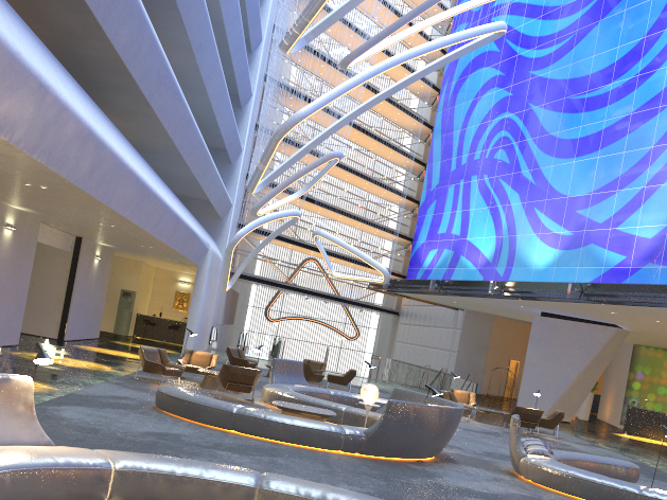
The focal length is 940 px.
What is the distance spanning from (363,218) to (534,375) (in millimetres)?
23541

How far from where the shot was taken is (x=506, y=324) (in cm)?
5144

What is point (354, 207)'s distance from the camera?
5805 cm

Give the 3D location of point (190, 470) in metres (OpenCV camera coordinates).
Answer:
(-1.31, 2.02, 8.44)

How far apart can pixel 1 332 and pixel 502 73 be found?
25.5 m

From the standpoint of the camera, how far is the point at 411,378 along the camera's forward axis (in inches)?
2275

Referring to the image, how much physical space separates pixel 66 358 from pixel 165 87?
293 inches

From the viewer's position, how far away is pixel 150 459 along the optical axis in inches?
332

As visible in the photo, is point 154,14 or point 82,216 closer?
point 82,216

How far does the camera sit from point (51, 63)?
1258 centimetres

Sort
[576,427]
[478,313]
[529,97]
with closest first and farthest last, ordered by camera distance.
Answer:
[576,427]
[529,97]
[478,313]

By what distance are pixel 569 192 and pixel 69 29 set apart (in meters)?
21.0

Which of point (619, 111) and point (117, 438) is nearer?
point (117, 438)

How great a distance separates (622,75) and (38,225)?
1993cm

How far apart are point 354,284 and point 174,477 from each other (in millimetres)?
50852

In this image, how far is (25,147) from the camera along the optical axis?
12.0 m

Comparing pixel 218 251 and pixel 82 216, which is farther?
pixel 218 251

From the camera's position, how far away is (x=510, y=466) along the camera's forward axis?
1739 cm

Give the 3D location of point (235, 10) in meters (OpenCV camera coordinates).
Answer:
(-3.23, -7.86, 31.43)

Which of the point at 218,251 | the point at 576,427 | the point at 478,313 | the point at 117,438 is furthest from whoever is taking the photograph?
the point at 478,313

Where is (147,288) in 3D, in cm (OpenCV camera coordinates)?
(-908, 188, 4553)

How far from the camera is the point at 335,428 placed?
14609mm

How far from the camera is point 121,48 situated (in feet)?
54.1
